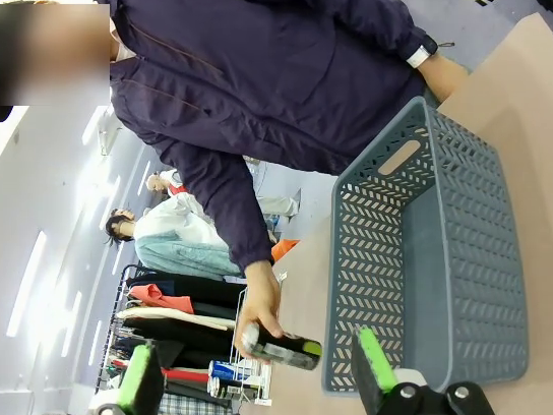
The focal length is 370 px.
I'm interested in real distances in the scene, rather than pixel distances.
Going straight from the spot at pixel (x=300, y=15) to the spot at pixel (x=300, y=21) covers one centimetre.
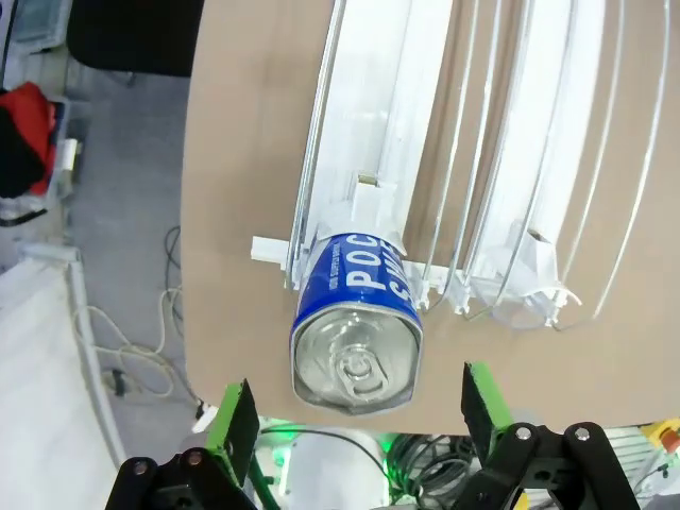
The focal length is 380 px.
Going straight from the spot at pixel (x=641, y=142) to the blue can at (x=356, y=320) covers twenty-eight centimetres.
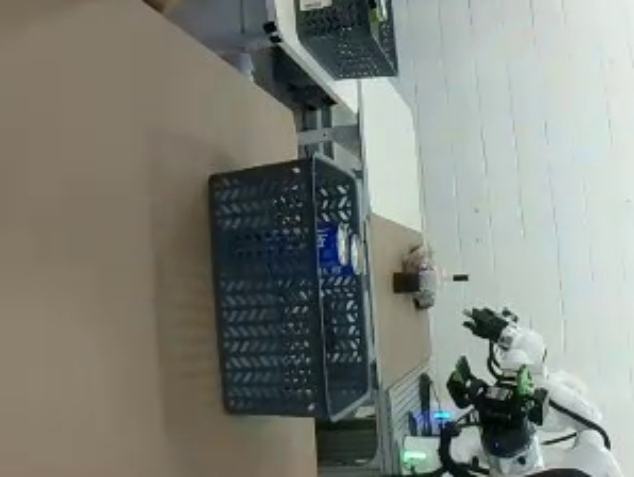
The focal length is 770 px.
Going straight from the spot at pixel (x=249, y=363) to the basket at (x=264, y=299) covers seven centimetres.
